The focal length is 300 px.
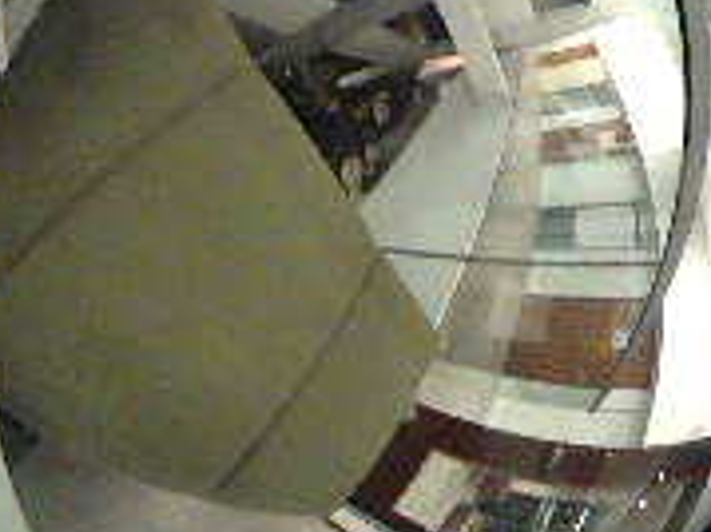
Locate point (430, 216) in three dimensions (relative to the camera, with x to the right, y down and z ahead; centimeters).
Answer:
(85.2, -52.0, 335.7)

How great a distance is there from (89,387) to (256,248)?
0.37m

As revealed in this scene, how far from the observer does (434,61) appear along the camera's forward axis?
565.6 cm

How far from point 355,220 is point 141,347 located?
52.5 cm

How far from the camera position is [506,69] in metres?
4.88

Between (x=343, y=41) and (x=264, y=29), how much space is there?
1.69 m

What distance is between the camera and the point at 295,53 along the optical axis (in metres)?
4.90

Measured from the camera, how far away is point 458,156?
3844mm

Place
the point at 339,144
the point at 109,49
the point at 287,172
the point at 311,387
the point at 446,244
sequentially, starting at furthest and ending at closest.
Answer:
the point at 339,144 > the point at 446,244 > the point at 311,387 > the point at 287,172 > the point at 109,49

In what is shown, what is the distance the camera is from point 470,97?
4735mm

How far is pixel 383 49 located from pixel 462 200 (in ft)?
13.88

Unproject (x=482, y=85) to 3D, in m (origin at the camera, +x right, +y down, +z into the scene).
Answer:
(2.422, -3.005, 4.561)

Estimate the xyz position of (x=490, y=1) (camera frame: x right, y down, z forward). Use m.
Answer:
(3.130, -5.038, 4.364)

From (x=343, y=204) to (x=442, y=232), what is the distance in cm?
263.2

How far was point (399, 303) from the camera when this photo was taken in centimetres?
93.0

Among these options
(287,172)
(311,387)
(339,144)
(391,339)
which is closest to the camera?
(287,172)

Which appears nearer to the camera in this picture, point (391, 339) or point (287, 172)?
point (287, 172)

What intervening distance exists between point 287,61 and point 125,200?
6.36 m

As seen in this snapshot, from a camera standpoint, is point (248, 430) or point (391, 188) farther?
point (391, 188)

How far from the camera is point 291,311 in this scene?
62.4 cm

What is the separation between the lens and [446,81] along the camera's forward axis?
5576 millimetres

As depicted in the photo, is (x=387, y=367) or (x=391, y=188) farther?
(x=391, y=188)

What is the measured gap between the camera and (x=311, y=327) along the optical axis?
675 mm
